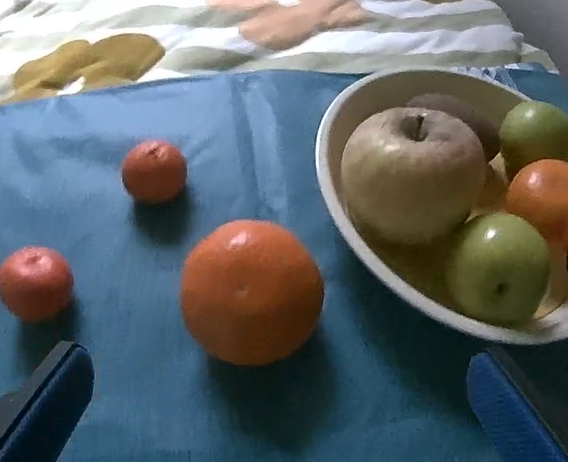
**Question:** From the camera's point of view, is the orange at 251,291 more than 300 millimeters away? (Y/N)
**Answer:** N

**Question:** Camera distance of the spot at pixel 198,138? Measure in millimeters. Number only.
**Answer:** 275

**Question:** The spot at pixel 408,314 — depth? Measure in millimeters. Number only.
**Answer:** 214

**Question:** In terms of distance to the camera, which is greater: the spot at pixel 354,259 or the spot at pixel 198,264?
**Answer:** spot at pixel 354,259

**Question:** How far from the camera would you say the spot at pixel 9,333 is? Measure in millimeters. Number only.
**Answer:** 191

